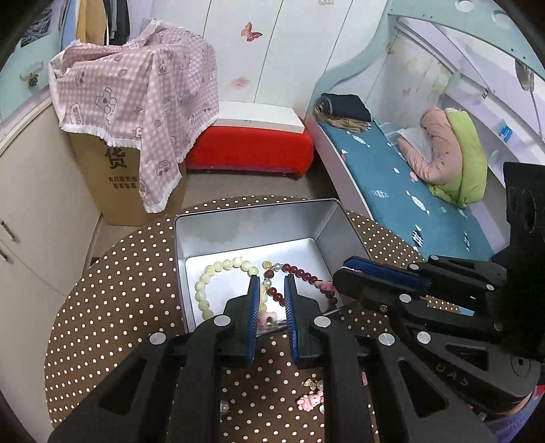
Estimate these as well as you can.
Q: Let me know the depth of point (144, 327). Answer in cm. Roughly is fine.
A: 15 centimeters
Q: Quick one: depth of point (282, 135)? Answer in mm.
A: 1109 millimeters
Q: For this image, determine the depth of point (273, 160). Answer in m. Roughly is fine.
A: 1.24 meters
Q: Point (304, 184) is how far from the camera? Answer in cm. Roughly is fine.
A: 142 centimeters
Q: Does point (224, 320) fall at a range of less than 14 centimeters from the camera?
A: yes
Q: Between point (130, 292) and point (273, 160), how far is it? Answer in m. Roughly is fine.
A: 1.19 meters
